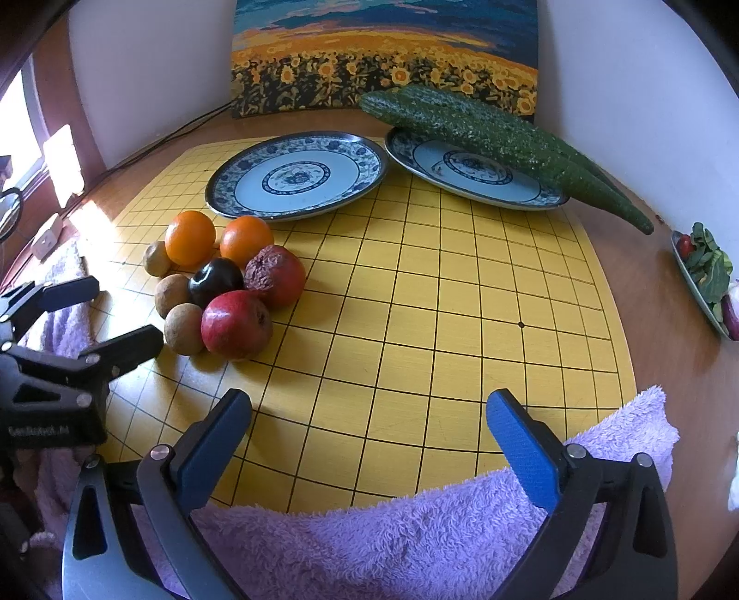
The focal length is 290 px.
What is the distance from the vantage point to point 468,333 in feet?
0.43

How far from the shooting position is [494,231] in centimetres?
17.5

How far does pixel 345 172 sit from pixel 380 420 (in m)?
0.18

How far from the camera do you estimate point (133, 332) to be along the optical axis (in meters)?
0.10

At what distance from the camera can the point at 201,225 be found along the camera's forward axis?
0.14m

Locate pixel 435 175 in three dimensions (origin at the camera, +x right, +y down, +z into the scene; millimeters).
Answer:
(51, -107, 204)

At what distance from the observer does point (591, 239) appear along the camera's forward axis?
7.19 inches

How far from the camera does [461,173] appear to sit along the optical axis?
0.687 ft

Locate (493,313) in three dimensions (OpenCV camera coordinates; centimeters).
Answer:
(6.4, 0.2, 13.8)

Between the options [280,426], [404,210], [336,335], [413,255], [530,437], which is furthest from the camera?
[404,210]

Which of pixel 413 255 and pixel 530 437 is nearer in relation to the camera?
pixel 530 437

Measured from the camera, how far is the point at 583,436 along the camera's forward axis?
0.09m

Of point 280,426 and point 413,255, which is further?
point 413,255

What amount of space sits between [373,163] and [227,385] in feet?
0.62

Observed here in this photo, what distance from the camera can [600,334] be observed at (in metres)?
0.13

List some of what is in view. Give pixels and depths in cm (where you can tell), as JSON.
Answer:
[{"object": "dark cable", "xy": [176, 134]}, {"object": "fluffy purple towel", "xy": [416, 545], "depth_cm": 7.0}, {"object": "sunflower painting", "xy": [384, 56]}, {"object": "yellow grid board", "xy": [416, 323], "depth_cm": 13.4}, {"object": "wooden table", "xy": [647, 259]}]

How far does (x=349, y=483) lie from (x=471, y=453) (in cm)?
5.0
